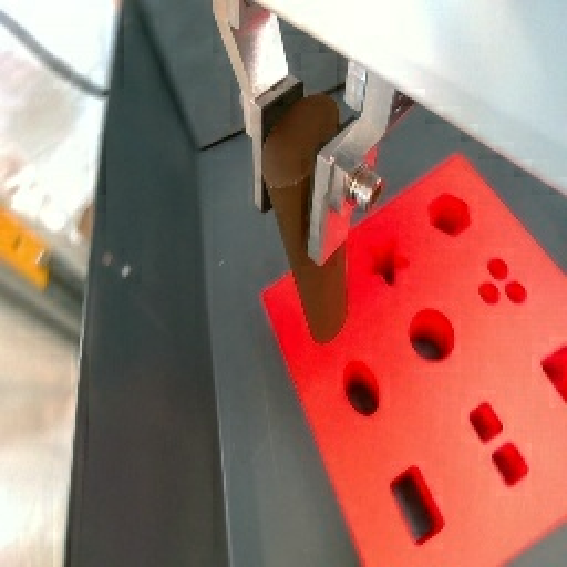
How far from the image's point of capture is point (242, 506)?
12.81 inches

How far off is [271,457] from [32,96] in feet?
1.250

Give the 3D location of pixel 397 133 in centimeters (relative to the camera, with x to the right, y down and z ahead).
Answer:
(15.3, -14.5, 43.8)

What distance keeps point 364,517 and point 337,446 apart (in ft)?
0.138

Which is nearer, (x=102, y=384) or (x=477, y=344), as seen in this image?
(x=102, y=384)

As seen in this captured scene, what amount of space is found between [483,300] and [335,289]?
0.617ft

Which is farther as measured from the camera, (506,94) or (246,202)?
(246,202)

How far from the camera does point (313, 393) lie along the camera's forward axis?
0.297 meters

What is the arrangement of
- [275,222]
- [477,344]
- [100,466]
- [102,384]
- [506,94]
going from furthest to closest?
[275,222] > [477,344] > [102,384] > [100,466] > [506,94]

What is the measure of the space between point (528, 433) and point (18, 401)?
450mm

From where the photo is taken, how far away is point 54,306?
0.301 meters

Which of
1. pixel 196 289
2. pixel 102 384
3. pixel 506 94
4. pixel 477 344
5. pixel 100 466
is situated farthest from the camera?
pixel 196 289

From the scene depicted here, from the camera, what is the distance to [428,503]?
26.9 cm

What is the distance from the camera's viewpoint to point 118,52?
390 millimetres

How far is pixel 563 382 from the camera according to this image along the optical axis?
0.889 feet

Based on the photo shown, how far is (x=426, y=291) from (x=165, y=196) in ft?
0.968

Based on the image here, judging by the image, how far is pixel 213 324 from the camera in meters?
0.404

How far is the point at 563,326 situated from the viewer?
0.268 meters

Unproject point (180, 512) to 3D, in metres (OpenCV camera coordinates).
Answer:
(-0.079, 0.140, 0.282)

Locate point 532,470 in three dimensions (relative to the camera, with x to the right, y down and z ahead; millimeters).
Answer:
(179, 97, 241)

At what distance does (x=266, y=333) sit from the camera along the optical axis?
383mm

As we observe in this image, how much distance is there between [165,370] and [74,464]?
104 mm

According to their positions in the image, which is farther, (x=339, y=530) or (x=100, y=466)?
(x=339, y=530)
